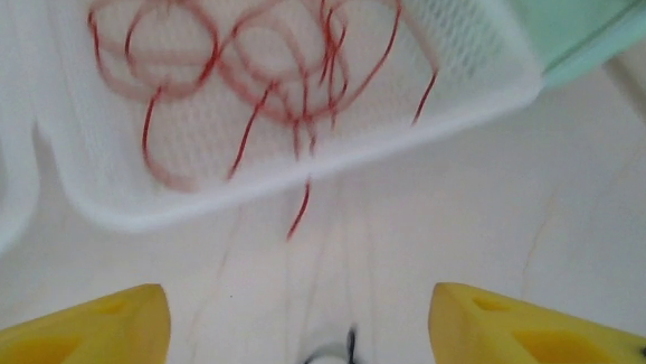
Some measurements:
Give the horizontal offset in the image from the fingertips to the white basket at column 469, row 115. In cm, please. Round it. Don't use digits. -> Twelve centimetres right.
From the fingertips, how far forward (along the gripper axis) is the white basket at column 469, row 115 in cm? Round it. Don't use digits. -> Twenty-one centimetres.
